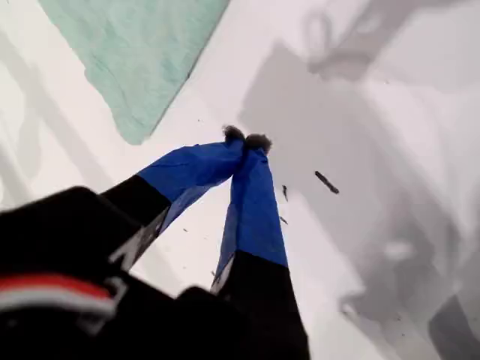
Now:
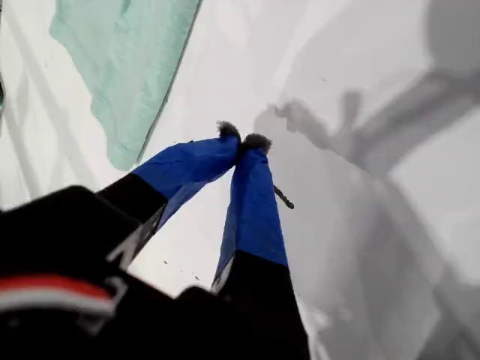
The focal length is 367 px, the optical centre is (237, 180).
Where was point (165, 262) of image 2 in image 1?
[187, 230]
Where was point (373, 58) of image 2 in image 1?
[440, 54]
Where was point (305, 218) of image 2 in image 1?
[350, 199]
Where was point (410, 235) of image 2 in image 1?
[457, 218]
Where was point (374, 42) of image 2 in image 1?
[443, 39]
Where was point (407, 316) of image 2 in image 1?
[445, 285]
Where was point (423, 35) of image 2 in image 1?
out of view
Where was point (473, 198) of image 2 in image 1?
out of view
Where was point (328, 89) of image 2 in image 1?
[386, 80]
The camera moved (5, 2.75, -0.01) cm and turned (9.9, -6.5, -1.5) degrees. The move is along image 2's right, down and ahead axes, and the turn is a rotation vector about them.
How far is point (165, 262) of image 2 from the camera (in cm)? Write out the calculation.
Match in image 1: (187, 230)
Lens distortion: small
Without the rotation = (187, 230) rotated by (-9.9, 6.5, 1.5) degrees = (226, 295)
Disparity in x = 226 - 165 = 61 px
Pixels from centre = 226 - 237 = -11 px
Depth = (focal length × move right - pixels from centre × move ahead) / disparity = (367 × 5 - (-11) × (-0.01)) / 61 = (1835 - 0.11) / 61 = 1834.89 / 61 = 30.1 cm
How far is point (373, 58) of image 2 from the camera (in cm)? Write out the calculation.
Match in image 1: (440, 54)
Lens distortion: small
Without the rotation = (440, 54) rotated by (-9.9, 6.5, 1.5) degrees = (490, 121)
Disparity in x = 490 - 373 = 117 px
Pixels from centre = 490 - 237 = 253 px
Depth = (focal length × move right - pixels from centre × move ahead) / disparity = (367 × 5 - 253 × (-0.01)) / 117 = (1835 - (-2.53)) / 117 = 1837.53 / 117 = 15.7 cm
